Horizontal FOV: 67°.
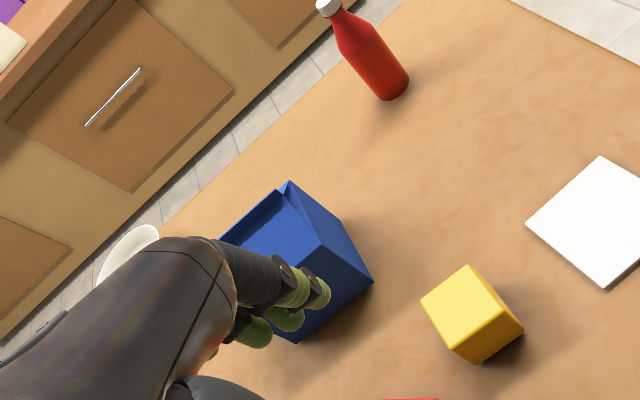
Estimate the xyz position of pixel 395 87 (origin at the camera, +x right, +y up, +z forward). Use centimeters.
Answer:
(10.9, 16.3, 70.3)

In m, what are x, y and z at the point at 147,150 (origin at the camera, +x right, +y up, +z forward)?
(-0.926, 0.266, 2.612)

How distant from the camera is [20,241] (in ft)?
8.85

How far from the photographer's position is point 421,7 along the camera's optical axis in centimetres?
79.2

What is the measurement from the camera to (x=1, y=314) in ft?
9.71

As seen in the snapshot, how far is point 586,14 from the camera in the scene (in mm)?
1653

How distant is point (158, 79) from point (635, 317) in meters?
2.36

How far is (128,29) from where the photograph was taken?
2.21 m

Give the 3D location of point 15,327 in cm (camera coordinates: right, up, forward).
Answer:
(-200.0, -83.8, 319.5)

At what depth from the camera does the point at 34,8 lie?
254.8cm

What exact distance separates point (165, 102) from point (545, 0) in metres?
1.77

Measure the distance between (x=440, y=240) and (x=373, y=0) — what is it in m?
2.23

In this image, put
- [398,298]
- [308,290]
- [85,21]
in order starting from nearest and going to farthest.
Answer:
[308,290], [398,298], [85,21]

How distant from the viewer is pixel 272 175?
81.5cm

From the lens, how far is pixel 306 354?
593mm

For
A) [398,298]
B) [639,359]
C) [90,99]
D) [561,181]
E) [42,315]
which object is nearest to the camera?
[639,359]

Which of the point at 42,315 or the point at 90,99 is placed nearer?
the point at 90,99

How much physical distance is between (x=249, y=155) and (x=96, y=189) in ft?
6.86

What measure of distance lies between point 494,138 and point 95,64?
85.22 inches

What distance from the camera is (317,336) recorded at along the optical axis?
59.6 cm

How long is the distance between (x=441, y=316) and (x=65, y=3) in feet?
7.11

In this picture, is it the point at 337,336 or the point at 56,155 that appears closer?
the point at 337,336

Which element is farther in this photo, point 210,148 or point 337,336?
point 210,148
